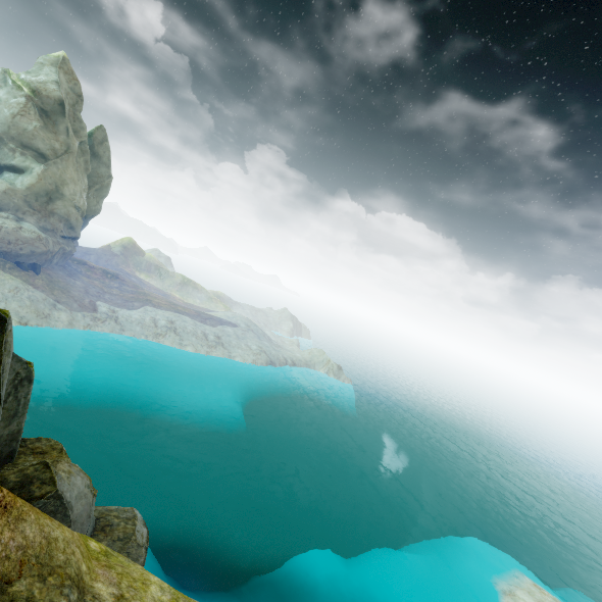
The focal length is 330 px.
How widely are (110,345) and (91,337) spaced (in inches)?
90.5

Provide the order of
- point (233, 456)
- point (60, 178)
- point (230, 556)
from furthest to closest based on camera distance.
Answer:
point (60, 178), point (233, 456), point (230, 556)

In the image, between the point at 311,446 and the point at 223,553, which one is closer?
the point at 223,553

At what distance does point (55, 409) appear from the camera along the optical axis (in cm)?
3085

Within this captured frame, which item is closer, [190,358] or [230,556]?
[230,556]

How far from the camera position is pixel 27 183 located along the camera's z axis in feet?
136

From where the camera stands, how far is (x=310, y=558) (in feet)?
68.1

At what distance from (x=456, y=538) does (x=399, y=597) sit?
1218cm

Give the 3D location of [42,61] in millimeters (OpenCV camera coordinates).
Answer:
(-36589, -33813, 45450)

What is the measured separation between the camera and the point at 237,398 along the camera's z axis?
42645 mm

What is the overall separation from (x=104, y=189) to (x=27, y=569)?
67.0 metres

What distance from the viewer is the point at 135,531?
46.6 feet

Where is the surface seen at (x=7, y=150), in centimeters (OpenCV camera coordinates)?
(-3801, -1949, 4203)

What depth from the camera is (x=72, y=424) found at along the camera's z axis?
31498 millimetres

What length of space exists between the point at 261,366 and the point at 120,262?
38927mm

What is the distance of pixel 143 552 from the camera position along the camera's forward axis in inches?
538

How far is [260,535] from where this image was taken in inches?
1296

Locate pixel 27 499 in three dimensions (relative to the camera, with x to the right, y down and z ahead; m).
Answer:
(-7.73, 5.59, 9.45)

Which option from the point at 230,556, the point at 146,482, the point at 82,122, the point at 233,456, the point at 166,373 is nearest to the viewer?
the point at 230,556

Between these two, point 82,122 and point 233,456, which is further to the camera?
point 82,122

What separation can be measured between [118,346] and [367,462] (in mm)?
40986

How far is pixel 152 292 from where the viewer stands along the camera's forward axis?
62.1 m

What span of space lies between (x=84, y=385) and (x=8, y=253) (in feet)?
61.3
